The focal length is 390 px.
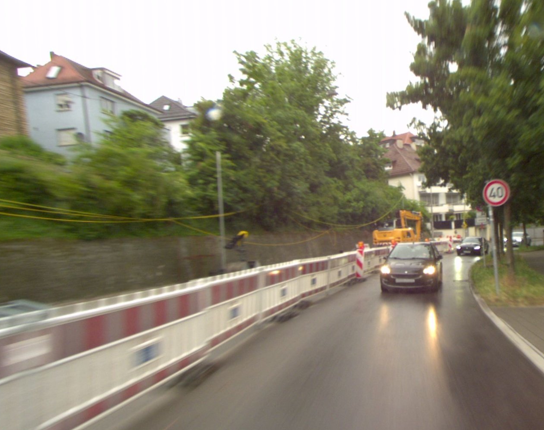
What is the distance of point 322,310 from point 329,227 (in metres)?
22.9

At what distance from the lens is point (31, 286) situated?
41.6ft

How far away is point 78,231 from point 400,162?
46.9 m

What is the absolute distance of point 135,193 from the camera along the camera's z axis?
15.7 meters

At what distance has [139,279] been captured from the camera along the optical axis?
16.0 meters

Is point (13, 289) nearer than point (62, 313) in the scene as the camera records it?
Yes

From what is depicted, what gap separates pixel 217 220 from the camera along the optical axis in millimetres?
21581

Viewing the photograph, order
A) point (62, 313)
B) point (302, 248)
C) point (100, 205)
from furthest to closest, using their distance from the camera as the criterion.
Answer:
point (302, 248)
point (100, 205)
point (62, 313)

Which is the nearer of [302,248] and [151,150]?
[151,150]

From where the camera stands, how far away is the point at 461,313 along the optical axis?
7.62 meters

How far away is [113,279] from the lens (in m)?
15.1

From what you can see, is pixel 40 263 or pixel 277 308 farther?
pixel 40 263

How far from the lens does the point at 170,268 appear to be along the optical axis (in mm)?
17584

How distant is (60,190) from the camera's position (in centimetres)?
1435

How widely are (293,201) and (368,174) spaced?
69.7 feet

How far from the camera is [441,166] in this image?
48.9 feet

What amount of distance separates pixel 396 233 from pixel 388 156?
2239 cm

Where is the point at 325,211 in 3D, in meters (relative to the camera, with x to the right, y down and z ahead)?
(4.41, -0.31, 30.54)

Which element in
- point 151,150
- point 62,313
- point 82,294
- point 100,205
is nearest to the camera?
point 62,313

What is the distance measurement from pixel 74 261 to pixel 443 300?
444 inches

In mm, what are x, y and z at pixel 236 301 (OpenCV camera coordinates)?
(-450, 1304, 6114)

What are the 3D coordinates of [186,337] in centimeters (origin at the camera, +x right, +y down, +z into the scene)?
(-88, 137, 466)

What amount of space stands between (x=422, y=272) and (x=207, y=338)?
7492 mm
